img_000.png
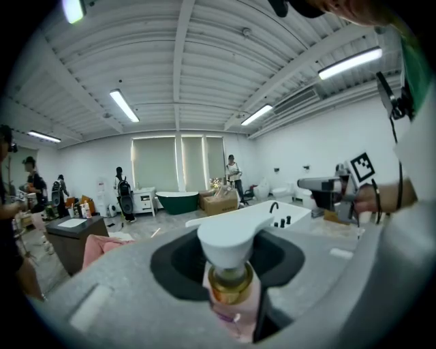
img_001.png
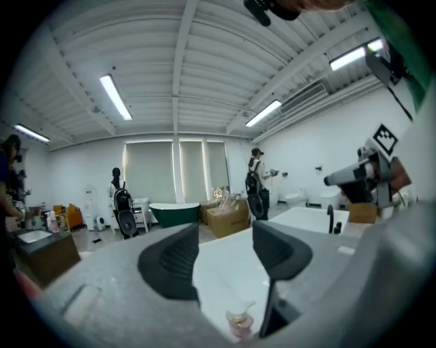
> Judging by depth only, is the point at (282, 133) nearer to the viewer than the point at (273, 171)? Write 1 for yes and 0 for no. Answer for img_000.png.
1
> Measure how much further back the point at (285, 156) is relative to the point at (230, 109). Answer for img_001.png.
2.3ft
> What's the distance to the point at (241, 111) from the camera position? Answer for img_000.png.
7.9ft
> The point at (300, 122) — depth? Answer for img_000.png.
8.3ft
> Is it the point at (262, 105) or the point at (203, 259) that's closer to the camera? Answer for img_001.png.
The point at (203, 259)
